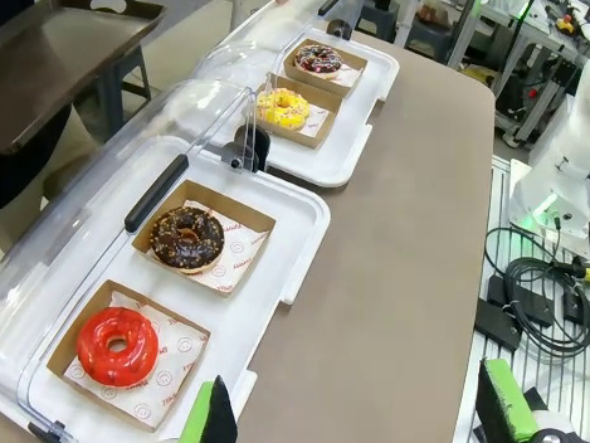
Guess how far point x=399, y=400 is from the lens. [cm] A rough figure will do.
about 51cm
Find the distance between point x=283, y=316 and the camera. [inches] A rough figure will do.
about 22in
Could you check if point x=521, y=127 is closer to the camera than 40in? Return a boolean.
false
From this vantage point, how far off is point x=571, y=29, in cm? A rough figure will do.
about 193cm
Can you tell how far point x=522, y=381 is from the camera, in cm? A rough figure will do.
about 71cm
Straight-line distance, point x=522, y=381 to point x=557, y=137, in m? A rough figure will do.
about 0.52m
